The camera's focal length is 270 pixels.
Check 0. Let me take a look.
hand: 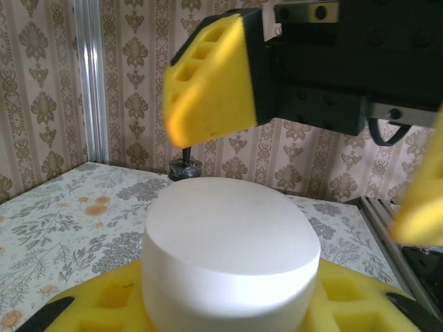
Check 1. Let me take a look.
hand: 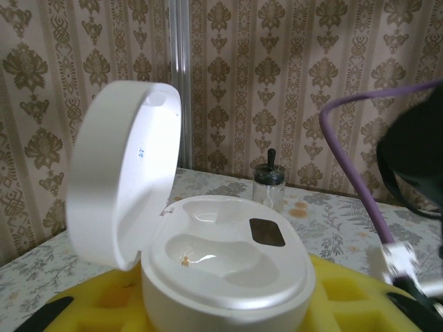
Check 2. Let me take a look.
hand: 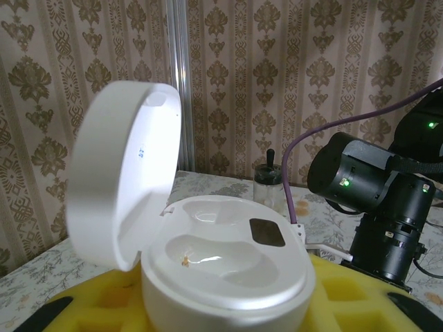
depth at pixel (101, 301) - 6 centimetres
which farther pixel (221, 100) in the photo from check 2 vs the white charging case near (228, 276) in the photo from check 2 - Pixel (221, 100) in the photo from check 2
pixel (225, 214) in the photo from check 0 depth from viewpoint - 6 centimetres
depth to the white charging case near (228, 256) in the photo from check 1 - 6 centimetres
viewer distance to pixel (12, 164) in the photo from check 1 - 43 centimetres
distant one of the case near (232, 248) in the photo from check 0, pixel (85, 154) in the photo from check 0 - Pixel (85, 154) in the photo from check 0
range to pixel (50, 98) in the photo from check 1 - 47 centimetres
